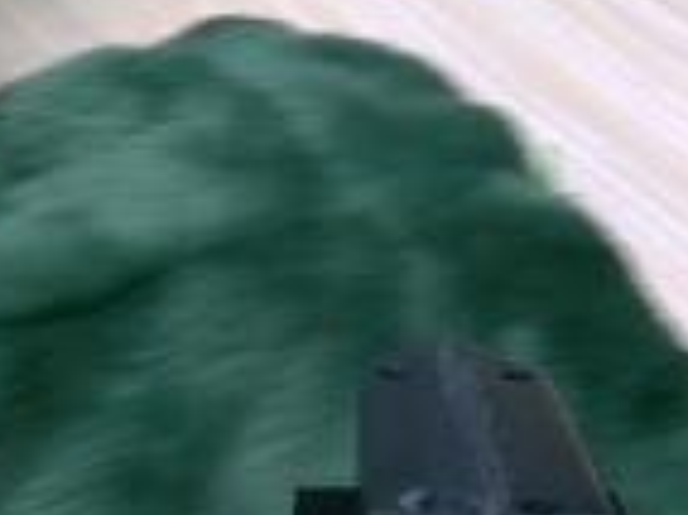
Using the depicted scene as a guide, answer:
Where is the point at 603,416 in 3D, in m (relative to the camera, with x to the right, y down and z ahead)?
(0.040, 0.024, 0.158)

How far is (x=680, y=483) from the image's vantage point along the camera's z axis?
156 mm

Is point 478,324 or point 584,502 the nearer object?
point 584,502

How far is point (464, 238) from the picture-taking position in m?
0.156

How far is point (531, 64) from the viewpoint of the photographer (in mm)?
298

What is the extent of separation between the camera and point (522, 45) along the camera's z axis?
305mm

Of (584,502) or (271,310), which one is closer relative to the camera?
(584,502)

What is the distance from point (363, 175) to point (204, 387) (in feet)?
0.139

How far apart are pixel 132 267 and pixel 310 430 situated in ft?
0.112

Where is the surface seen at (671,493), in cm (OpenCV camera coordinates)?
(4.9, 3.5, 15.4)

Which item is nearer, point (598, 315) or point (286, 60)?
point (598, 315)

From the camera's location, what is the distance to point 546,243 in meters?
0.159

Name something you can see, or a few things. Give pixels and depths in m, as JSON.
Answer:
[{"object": "green plush", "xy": [214, 373], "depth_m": 0.143}]

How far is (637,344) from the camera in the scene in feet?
0.527

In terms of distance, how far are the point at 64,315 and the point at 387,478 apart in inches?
3.02

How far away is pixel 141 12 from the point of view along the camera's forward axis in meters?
0.333

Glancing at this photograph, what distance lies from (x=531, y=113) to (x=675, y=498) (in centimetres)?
14.9

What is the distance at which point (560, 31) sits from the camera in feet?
1.010
